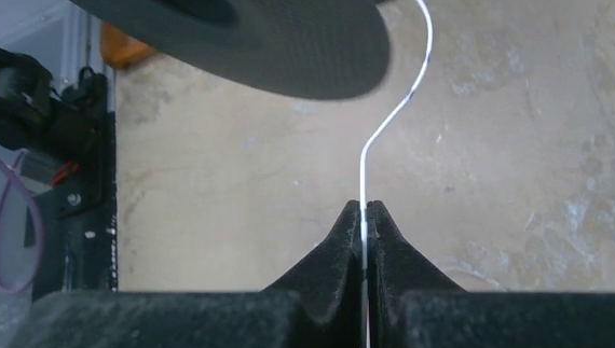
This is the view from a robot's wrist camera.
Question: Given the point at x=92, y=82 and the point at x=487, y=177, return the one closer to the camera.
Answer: point at x=487, y=177

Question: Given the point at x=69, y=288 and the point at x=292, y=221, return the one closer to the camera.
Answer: point at x=292, y=221

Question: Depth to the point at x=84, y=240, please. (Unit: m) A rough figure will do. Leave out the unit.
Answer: 0.58

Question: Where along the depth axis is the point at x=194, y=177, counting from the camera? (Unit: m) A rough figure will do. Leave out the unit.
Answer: 0.55

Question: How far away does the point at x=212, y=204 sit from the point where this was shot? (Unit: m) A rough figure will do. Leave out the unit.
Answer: 0.53

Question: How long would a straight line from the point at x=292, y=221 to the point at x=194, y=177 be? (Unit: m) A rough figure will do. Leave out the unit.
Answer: 0.14

